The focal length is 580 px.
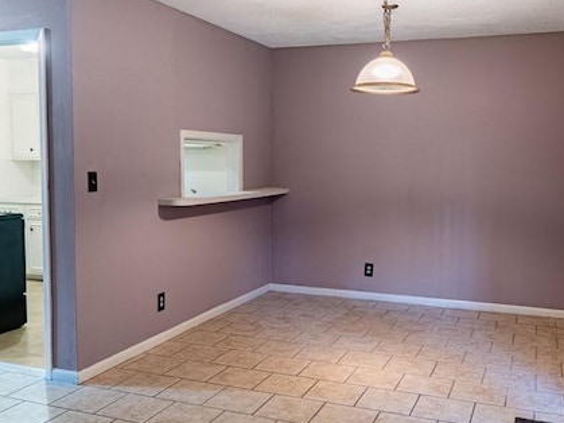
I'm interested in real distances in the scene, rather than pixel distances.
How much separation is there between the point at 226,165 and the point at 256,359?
203cm

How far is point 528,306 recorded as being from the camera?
5.05 meters

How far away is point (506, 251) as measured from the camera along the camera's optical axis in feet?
16.7

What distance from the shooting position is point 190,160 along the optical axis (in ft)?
18.0

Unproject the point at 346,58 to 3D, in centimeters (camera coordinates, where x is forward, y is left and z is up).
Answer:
(555, -63, 148)

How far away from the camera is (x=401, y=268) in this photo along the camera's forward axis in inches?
216

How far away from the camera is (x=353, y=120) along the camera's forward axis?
5570 millimetres

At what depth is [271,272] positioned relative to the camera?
6.06 m

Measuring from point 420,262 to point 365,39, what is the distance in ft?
6.99

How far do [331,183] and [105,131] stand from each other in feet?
8.49

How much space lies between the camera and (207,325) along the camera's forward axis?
480 cm

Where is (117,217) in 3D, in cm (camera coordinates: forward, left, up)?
(385, 107, -4)

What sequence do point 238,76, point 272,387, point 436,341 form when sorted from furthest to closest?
point 238,76 → point 436,341 → point 272,387

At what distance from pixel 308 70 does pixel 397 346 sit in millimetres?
2867

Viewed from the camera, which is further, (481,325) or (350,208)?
(350,208)

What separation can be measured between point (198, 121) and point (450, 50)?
7.69 feet

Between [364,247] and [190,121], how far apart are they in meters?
2.12

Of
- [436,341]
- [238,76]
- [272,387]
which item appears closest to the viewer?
[272,387]

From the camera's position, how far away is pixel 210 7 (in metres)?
4.27

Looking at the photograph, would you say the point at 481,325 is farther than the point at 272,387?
Yes

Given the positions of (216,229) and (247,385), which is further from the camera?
(216,229)

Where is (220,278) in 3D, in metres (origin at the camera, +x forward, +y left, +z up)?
(5.12, 0.54, -0.58)

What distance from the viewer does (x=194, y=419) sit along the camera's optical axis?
308 centimetres
